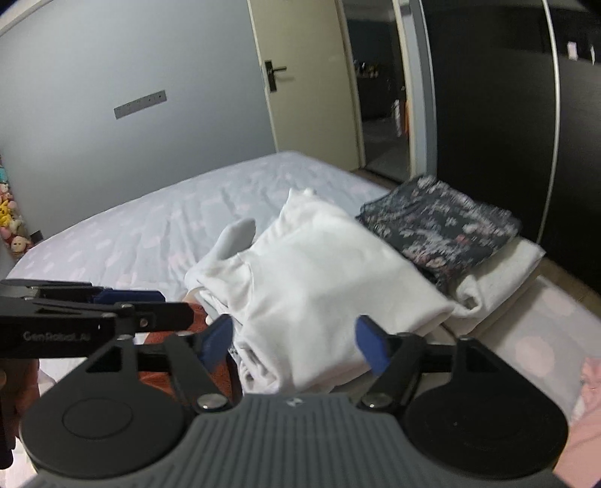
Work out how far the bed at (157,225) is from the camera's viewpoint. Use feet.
The camera is 3.0 feet from the bed at (157,225).
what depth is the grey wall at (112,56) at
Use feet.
Depth: 4.5 feet.
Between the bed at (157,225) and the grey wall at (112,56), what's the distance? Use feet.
I get 5.5 feet.
